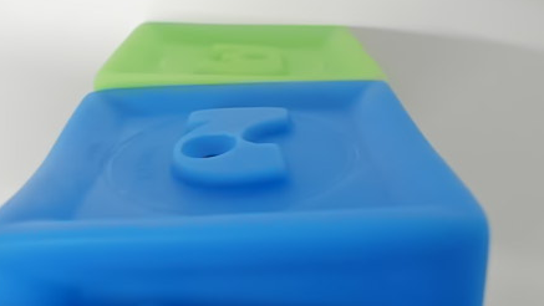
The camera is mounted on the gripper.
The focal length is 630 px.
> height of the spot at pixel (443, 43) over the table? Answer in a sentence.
Its height is 0.0 cm.
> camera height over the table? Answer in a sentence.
The camera is at 16.0 cm.
